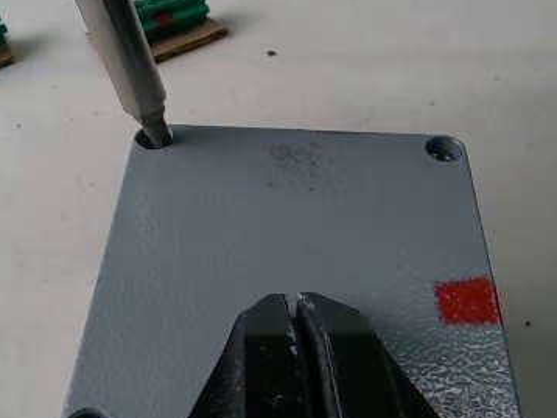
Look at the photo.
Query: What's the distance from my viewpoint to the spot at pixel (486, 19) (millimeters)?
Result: It's roughly 267 millimeters from the lens.
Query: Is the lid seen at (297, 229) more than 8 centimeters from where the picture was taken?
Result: Yes.
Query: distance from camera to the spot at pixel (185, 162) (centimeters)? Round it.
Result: Its depth is about 13 centimeters.
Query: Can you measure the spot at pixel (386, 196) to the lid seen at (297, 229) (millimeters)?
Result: 20 millimeters or so.
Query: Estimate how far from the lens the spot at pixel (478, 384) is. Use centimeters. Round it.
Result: About 10 centimeters from the camera.
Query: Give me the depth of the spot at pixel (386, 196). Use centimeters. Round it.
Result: The depth is 13 centimeters.
